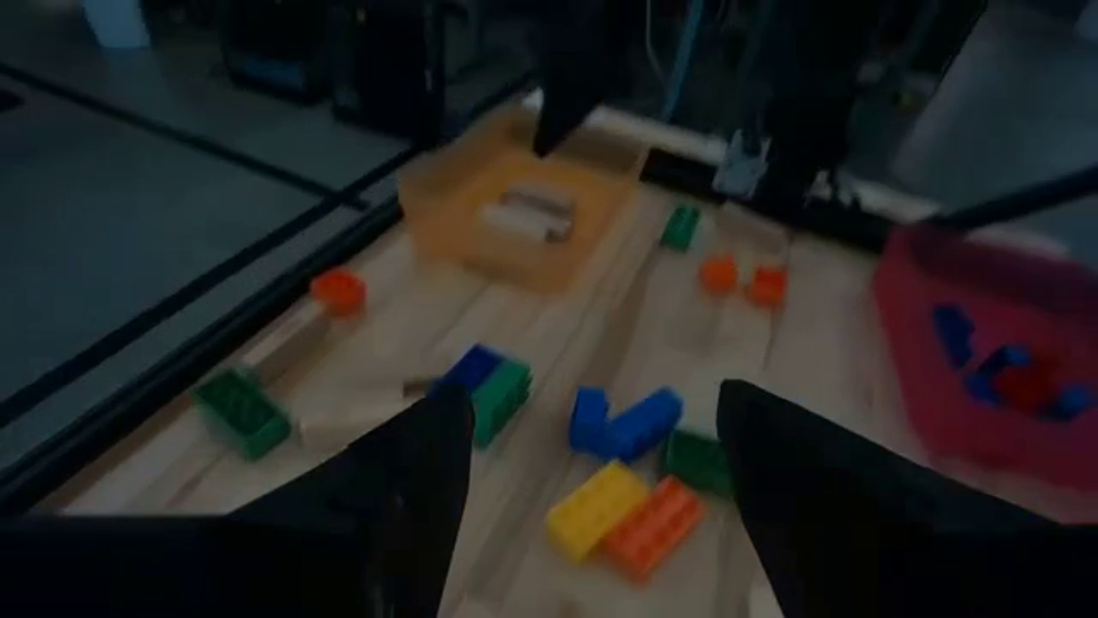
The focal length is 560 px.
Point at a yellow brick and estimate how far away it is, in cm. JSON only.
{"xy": [611, 495], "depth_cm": 35.5}
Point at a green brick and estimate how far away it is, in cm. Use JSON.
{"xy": [242, 411], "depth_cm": 36.6}
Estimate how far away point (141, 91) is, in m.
2.523
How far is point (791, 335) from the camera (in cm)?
52.2
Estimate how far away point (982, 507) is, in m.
0.061
